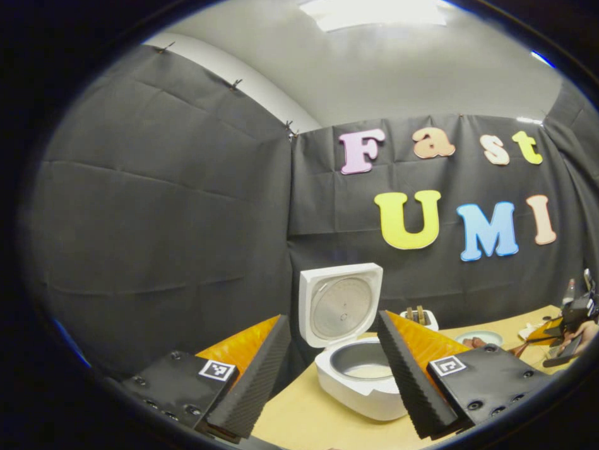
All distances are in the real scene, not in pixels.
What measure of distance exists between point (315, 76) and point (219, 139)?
2052 millimetres

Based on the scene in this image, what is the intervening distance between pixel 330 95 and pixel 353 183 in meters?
2.095

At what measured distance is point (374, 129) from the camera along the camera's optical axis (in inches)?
44.37

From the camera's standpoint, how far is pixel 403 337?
8.9 cm

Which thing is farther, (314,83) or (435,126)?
(314,83)

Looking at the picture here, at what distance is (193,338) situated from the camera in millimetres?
580

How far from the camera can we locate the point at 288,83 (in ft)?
6.888

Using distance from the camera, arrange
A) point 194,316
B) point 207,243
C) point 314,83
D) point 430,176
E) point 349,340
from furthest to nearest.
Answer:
point 314,83, point 430,176, point 207,243, point 194,316, point 349,340

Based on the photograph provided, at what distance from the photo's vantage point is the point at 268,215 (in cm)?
114.0

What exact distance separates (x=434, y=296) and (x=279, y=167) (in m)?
1.262

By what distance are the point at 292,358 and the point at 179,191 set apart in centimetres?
121.2

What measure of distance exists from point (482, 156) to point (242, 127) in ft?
4.521

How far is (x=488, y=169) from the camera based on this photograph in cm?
69.1

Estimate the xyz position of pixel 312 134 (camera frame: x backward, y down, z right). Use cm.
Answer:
(-138.1, -76.9, 8.1)

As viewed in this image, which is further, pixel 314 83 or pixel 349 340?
pixel 314 83

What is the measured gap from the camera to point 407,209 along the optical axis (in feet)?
3.034

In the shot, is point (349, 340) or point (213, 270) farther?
point (213, 270)

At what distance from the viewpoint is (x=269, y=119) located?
1236mm

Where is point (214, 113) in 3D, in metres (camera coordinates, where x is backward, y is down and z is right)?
(-0.796, -0.618, -0.441)

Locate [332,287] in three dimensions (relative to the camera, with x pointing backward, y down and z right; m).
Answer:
(-0.469, 0.174, 0.079)

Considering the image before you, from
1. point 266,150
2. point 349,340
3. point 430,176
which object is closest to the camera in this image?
point 349,340

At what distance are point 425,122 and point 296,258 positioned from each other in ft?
4.207

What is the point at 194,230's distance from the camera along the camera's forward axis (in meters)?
0.709
